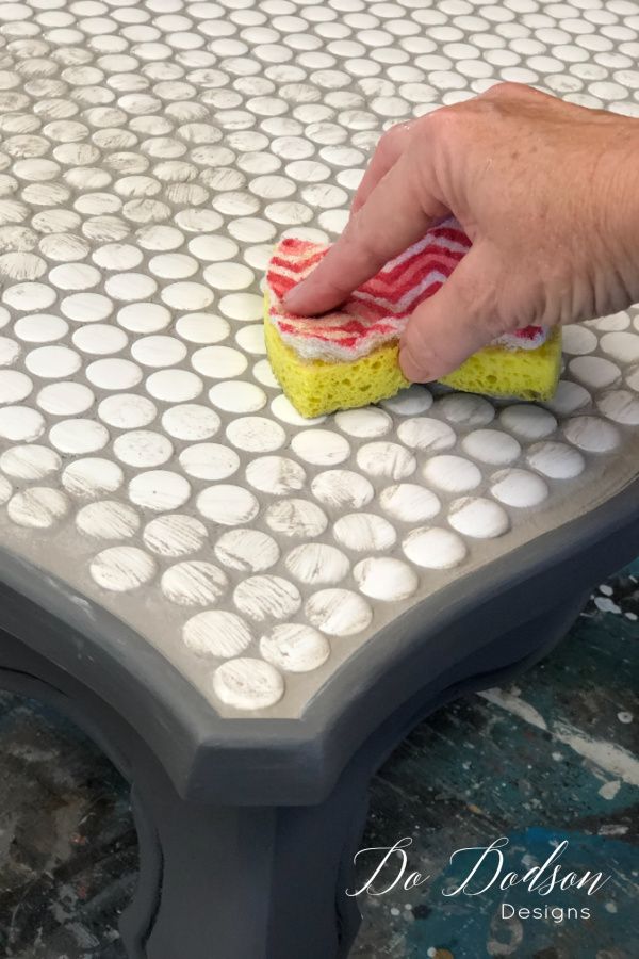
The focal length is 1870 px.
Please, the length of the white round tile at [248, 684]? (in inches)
about 0.8 inches
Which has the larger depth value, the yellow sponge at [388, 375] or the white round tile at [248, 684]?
the yellow sponge
